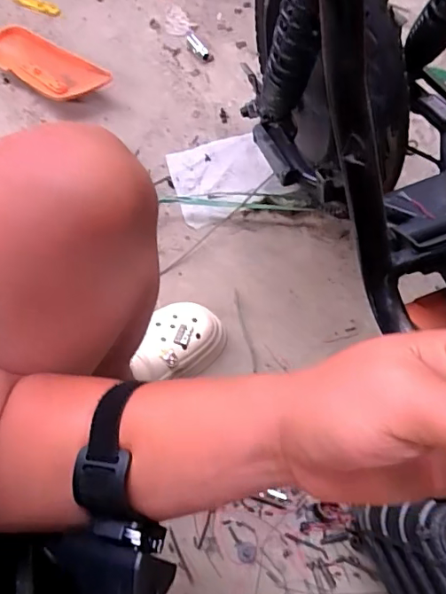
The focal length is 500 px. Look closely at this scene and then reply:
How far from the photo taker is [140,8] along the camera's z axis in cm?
111.8

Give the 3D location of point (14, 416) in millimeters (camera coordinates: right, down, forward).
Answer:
(-131, 75, 312)

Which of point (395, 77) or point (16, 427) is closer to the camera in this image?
point (16, 427)

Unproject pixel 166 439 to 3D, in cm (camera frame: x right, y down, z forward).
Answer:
(-3.0, 7.6, 26.7)

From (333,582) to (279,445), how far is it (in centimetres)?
53.6

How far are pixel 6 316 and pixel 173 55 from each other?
88.4 cm

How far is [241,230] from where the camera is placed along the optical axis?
0.892 metres

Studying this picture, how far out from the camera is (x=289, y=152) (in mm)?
626

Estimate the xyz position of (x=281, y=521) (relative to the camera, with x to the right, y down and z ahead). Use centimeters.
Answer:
(8.1, 31.1, 69.2)

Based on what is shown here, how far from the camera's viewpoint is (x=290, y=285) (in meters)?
0.847

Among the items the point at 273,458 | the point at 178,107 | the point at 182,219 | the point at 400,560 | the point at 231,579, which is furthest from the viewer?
the point at 178,107

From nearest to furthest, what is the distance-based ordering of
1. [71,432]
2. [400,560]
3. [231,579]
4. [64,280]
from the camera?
1. [71,432]
2. [64,280]
3. [400,560]
4. [231,579]

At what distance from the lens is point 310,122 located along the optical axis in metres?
0.670

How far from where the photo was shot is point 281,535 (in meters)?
0.685

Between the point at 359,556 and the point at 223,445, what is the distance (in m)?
0.532

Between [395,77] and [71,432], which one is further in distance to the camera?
[395,77]

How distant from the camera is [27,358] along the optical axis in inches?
13.54

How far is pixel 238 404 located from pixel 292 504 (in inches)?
20.39

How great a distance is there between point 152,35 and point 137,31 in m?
0.040

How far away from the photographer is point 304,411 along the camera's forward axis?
0.218 meters

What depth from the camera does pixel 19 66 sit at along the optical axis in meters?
1.067

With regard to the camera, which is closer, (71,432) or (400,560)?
(71,432)

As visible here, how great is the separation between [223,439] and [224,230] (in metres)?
0.669
